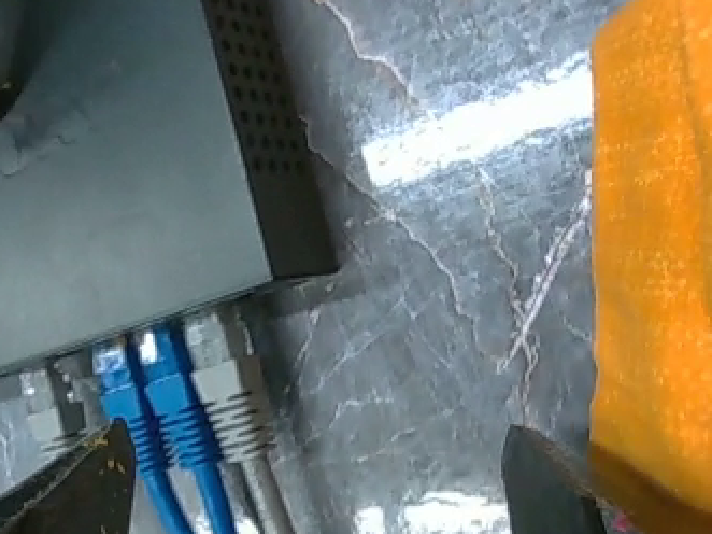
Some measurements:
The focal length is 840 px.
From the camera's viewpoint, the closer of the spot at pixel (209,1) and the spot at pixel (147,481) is the spot at pixel (209,1).
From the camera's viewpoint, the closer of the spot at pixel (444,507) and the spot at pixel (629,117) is the spot at pixel (629,117).
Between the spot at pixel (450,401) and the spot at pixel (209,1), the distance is 94mm.
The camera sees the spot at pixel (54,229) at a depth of 194mm.
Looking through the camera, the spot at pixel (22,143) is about 198mm away.
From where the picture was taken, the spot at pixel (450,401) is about 173mm away.
